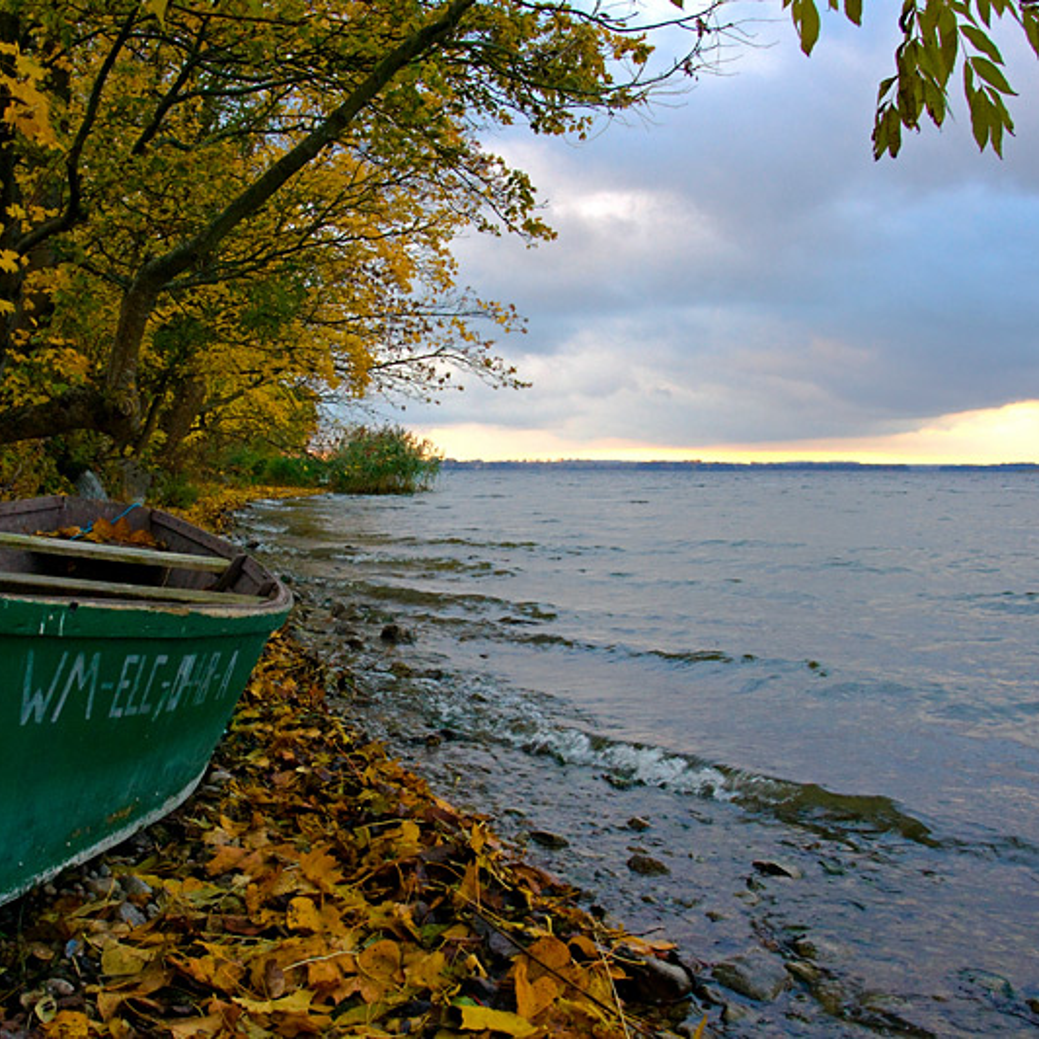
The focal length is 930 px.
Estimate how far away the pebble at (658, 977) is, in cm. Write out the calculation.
Edges: (629, 982), (692, 982)
Physical size ≈ 23.5 cm
Apparent size = 692 − 629 = 63 px
Depth = focal length × physical size ÷ apparent size = 930 × 23.5 ÷ 63 = 346.9 cm
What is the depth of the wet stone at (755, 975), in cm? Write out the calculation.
Edges: (723, 959), (785, 989)
Physical size ≈ 27.3 cm
Apparent size = √((785 − 723)² + (989 − 959)²) = 69 px
Depth = focal length × physical size ÷ apparent size = 930 × 27.3 ÷ 69 = 368.0 cm
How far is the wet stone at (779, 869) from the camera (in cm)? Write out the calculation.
Edges: (752, 866), (798, 872)
Physical size ≈ 23.5 cm
Apparent size = √((798 − 752)² + (872 − 866)²) = 46 px
Depth = focal length × physical size ÷ apparent size = 930 × 23.5 ÷ 46 = 475.1 cm
